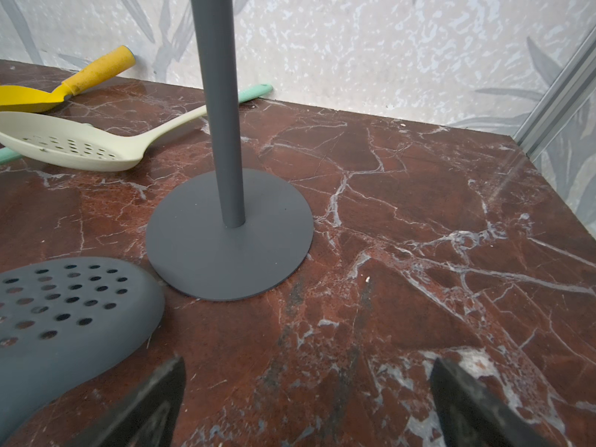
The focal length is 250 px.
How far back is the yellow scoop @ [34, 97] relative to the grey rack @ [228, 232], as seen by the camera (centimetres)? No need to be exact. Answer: 11cm
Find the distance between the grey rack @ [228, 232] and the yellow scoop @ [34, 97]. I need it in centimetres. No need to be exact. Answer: 32cm
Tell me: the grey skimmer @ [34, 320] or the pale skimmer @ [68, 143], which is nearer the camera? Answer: The grey skimmer
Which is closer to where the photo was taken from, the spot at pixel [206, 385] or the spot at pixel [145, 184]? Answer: The spot at pixel [206, 385]
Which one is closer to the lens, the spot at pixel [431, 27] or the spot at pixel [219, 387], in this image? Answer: The spot at pixel [219, 387]
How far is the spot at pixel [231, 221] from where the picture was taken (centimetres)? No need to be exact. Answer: 21cm
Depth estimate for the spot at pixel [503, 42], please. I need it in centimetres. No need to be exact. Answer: 33cm
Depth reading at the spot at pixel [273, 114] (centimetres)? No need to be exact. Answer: 36cm
